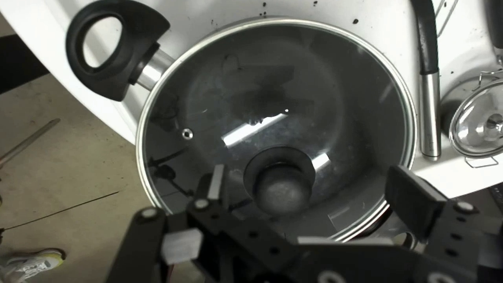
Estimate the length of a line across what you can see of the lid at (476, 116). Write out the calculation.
Real size ~ 8.8 cm
Edges: (476, 85), (476, 157)
Size in pixels = 157 - 85 = 72 px
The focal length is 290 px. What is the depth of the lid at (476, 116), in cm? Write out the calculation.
Depth = focal length * real size / size in pixels = 290 * 8.8 / 72 = 35.4 cm
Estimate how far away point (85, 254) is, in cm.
145.8
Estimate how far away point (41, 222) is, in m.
1.33
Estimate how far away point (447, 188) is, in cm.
41.1
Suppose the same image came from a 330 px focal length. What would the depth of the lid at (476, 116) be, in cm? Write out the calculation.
Depth = focal length * real size / size in pixels = 330 * 8.8 / 72 = 40.3 cm
